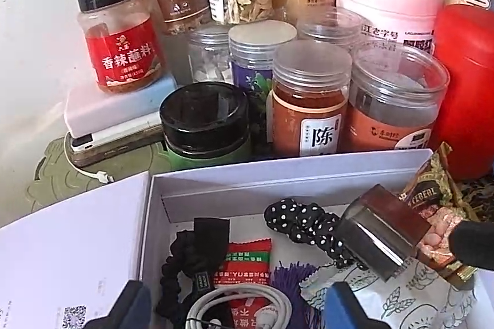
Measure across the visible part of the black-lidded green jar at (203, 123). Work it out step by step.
Physical size ~ 6.8 cm
Opposite edges: (163, 129), (249, 118)
Size in pixels = sqrt((249 - 163)**2 + (129 - 118)**2) = 87 px
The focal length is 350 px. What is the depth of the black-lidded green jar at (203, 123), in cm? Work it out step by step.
Distance from the camera = focal length * physical size / size in pixels = 350 * 6.8 / 87 = 27.4 cm
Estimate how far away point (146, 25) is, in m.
0.295
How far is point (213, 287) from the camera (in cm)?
23.6
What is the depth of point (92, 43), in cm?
28.8
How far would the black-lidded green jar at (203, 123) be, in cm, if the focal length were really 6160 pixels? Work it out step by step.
Distance from the camera = focal length * physical size / size in pixels = 6160 * 6.8 / 87 = 481.5 cm
